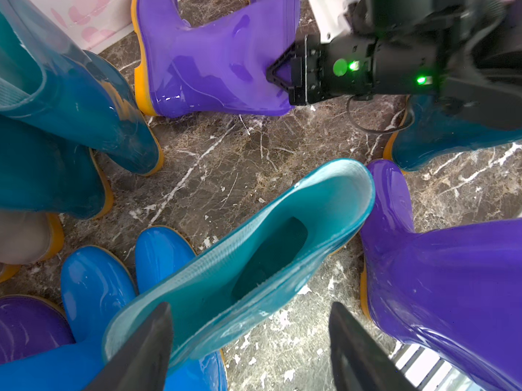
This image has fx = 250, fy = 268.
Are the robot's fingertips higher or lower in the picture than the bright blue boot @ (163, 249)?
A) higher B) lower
B)

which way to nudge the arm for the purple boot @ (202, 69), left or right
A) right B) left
B)

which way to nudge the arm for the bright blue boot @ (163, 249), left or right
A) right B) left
B)

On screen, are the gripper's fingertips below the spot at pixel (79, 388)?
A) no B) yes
A)

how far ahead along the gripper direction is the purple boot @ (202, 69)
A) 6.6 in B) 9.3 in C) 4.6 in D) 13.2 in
D)

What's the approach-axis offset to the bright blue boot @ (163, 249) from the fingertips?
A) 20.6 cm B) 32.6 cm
A)

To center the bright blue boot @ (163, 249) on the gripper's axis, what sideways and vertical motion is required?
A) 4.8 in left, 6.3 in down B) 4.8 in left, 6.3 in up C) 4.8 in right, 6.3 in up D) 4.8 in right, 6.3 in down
A)

